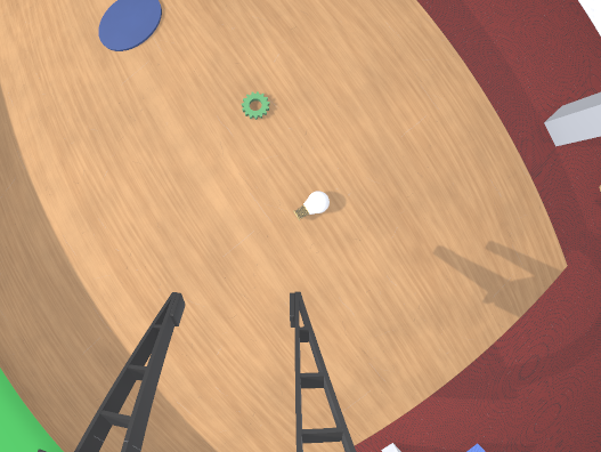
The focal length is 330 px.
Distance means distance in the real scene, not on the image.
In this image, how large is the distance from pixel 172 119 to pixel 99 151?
0.09 metres

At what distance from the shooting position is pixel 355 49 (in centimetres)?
32.7

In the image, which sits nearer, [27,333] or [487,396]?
[27,333]

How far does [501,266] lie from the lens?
35.1 centimetres

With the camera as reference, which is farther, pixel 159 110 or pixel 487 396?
pixel 487 396

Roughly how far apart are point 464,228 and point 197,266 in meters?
0.30

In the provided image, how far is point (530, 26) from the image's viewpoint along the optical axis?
1.20 metres

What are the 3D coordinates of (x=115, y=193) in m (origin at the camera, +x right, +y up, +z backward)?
(-0.200, 0.033, -0.316)

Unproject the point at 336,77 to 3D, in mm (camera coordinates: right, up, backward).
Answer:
(39, 160, -327)

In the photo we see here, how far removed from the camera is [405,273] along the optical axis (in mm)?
342

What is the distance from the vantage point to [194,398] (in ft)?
1.09

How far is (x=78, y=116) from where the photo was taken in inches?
12.12

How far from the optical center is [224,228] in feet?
1.07

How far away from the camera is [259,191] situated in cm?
32.7

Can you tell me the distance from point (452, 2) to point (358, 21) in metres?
1.32

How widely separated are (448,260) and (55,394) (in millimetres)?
534

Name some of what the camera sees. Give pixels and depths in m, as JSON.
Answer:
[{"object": "bulb", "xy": [313, 204], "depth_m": 0.312}, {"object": "coaster", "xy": [130, 22], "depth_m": 0.303}, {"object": "gear", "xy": [250, 101], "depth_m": 0.315}]
